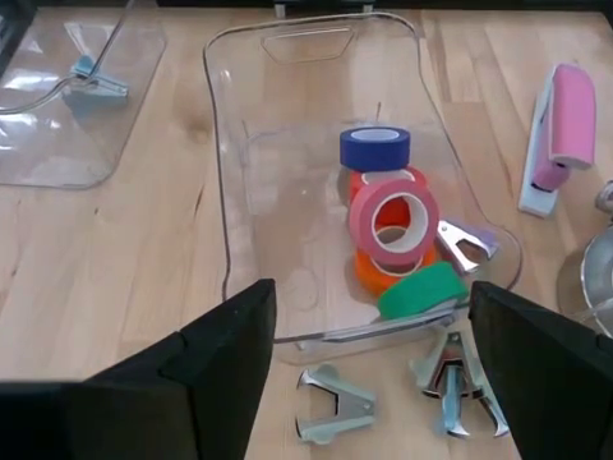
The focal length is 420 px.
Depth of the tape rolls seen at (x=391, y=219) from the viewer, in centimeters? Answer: 30.4
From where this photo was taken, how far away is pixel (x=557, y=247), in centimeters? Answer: 34.1
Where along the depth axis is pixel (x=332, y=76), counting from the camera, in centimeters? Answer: 45.4
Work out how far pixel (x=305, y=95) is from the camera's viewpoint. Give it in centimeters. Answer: 44.0
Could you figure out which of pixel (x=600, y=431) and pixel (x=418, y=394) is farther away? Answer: pixel (x=418, y=394)
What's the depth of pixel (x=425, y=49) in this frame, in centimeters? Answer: 47.4
